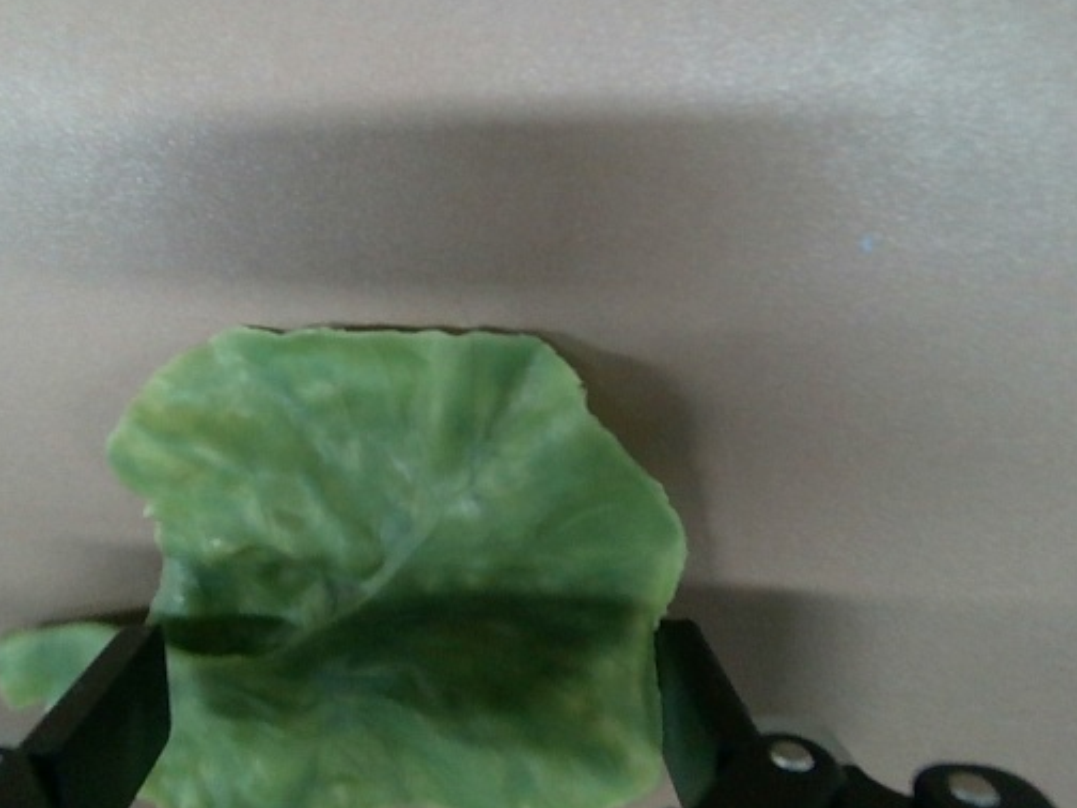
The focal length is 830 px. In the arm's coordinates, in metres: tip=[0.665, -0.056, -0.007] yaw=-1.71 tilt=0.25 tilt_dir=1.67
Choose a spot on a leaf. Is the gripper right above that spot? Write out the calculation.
Leaf: at (398, 599)
Going straight down, the gripper lands at: (412, 633)
Gap right in the picture ~ -0.001 m
Gap up in the picture ~ 0.010 m
Picture right, in the arm's axes = (cos(yaw), sin(yaw)) = (cos(-1.71), sin(-1.71)) = (-0.139, -0.990)
Picture up, in the arm's axes = (-sin(yaw), cos(yaw)) = (0.990, -0.139)
Move = gap right * picture right + gap up * picture up = -0.001 * (-0.139, -0.990) + 0.010 * (0.990, -0.139) = (0.010, 0.000) m
Target = tip + move = (0.665, -0.056) + (0.010, 0.000) = (0.675, -0.056) m
Length of the move = sqrt(0.010**2 + 0.000**2) = 0.010 m
Lined up (within 0.02 m)? 0.010 < 0.02, so yes
